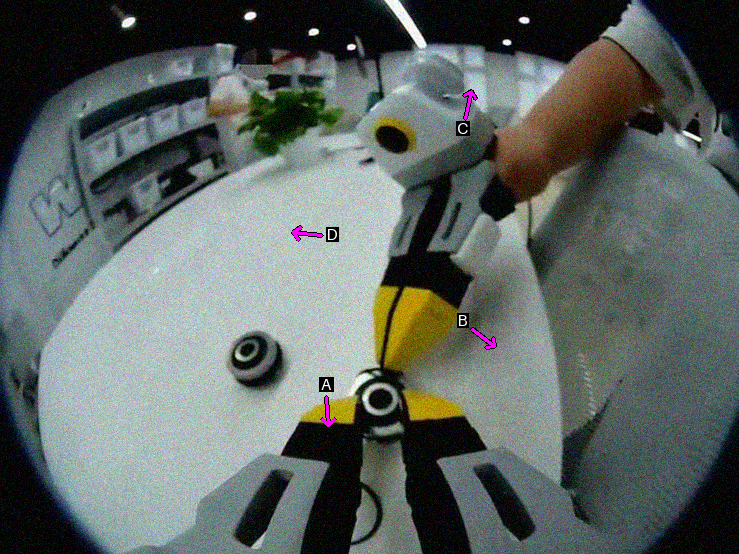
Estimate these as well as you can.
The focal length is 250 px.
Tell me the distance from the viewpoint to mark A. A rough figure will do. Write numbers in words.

eight centimetres

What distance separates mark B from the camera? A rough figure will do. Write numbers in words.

sixteen centimetres

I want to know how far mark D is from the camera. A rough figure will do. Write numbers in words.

thirty-three centimetres

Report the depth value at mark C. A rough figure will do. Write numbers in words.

three hundred forty-five centimetres

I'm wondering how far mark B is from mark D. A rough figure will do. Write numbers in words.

twenty-nine centimetres

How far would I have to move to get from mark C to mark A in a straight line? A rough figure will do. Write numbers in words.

five hundred forty-three centimetres

